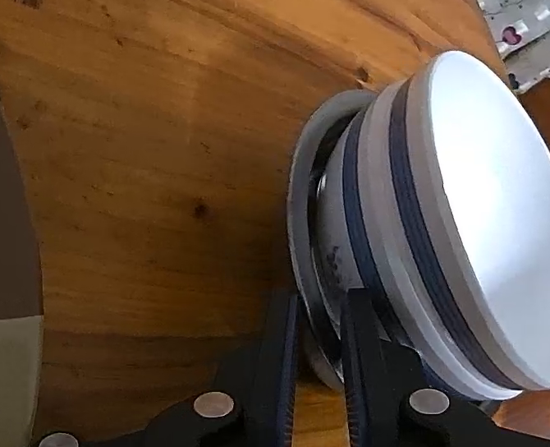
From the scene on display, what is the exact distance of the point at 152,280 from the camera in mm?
144

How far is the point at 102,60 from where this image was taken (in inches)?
6.06

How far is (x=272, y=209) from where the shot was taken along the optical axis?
0.605 ft

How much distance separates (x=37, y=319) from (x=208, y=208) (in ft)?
0.277

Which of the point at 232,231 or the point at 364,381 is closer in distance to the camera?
the point at 364,381

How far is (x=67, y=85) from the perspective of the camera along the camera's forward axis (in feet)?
0.468

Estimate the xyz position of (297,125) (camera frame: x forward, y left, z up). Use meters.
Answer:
(0.209, -0.009, 0.041)

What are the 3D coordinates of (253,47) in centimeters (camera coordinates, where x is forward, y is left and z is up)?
(20.6, 1.0, 7.5)

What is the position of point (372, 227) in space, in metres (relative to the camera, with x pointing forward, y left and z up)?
(0.119, -0.023, -0.001)

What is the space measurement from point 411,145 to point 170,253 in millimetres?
78

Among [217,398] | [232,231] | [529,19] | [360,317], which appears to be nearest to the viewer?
[217,398]

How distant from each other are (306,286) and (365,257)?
1.8 centimetres

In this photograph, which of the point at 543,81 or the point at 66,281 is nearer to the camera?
the point at 66,281

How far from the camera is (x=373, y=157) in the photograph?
123 millimetres

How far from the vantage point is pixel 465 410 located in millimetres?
77

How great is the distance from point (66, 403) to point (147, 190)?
0.069m

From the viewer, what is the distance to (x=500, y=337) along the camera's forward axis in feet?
0.361

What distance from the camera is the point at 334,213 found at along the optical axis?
0.128 meters

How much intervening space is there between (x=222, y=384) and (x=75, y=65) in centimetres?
11.0

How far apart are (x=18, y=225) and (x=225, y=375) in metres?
0.050

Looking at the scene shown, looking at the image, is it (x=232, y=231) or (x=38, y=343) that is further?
(x=232, y=231)

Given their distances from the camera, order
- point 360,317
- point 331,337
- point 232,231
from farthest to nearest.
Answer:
point 232,231 → point 331,337 → point 360,317

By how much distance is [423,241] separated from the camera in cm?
11.3
